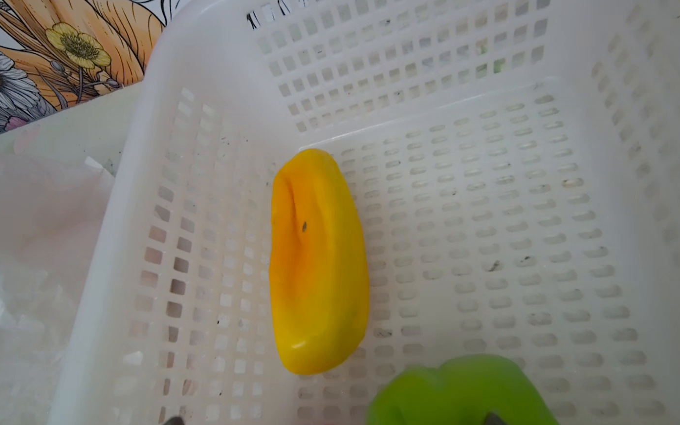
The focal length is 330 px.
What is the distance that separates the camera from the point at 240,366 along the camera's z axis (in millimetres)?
177

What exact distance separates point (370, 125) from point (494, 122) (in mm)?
83

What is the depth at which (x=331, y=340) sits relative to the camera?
0.15 meters

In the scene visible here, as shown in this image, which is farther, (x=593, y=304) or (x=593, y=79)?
(x=593, y=79)

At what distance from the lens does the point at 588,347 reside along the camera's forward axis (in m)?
0.15

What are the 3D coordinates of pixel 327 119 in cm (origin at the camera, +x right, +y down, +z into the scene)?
(-1.0, -6.2, 25.1)

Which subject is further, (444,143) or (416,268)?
(444,143)

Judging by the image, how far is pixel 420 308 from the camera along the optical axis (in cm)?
18.1

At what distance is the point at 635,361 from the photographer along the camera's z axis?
0.14 m

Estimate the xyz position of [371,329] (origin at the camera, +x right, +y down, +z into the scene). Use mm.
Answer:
(18, 64, 184)

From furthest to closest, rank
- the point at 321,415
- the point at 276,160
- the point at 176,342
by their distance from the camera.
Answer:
the point at 276,160 → the point at 321,415 → the point at 176,342

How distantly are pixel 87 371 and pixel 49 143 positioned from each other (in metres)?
0.45

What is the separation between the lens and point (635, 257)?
0.16 meters

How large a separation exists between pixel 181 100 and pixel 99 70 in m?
0.36

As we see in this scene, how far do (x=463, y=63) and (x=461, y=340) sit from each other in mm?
156

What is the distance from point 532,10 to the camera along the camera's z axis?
7.53 inches

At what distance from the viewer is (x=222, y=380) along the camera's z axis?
0.537 feet
